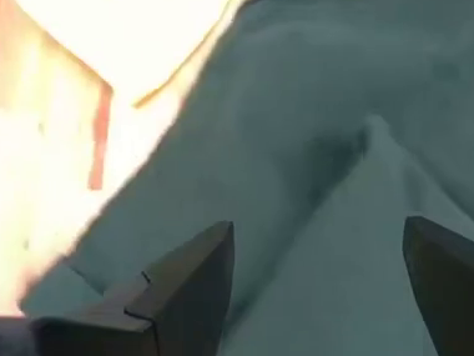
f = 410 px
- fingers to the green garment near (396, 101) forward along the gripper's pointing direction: 17 centimetres.
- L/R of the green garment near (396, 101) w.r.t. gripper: Right.
